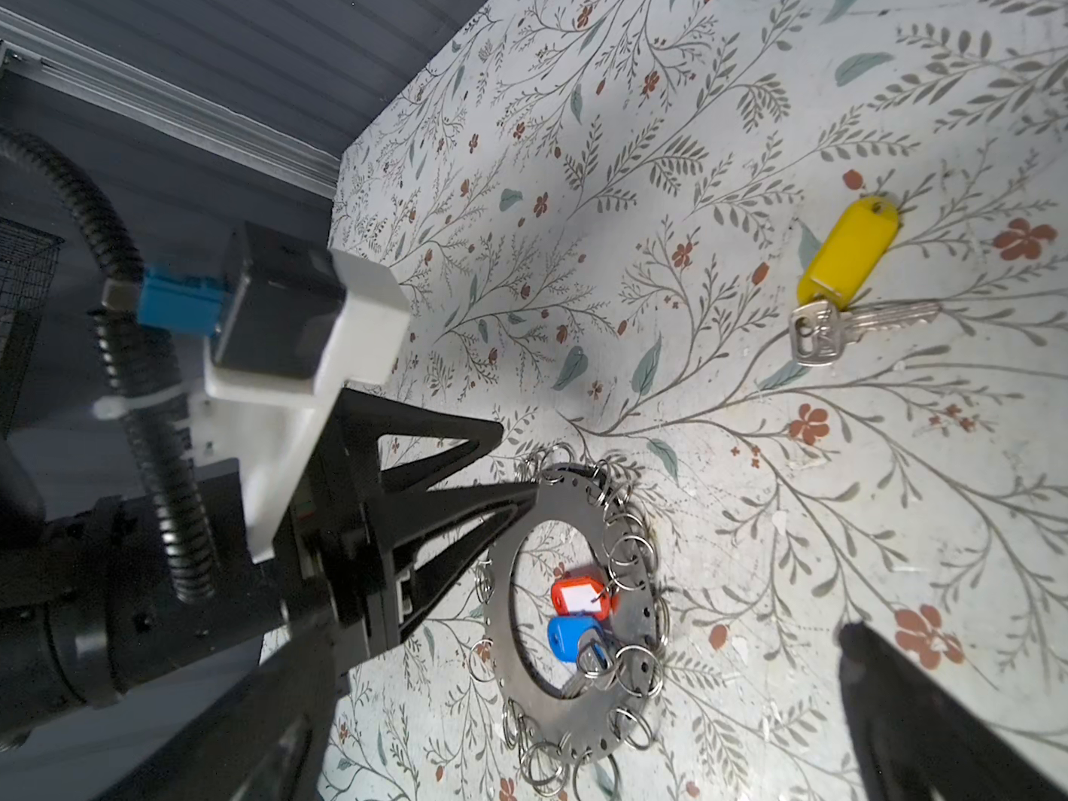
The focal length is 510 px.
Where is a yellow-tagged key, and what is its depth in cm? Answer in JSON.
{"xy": [863, 232], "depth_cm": 20.0}
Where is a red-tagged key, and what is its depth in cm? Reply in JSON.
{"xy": [577, 593], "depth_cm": 27.8}
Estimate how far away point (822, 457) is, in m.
0.201
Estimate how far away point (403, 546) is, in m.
0.183
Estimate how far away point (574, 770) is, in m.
0.263
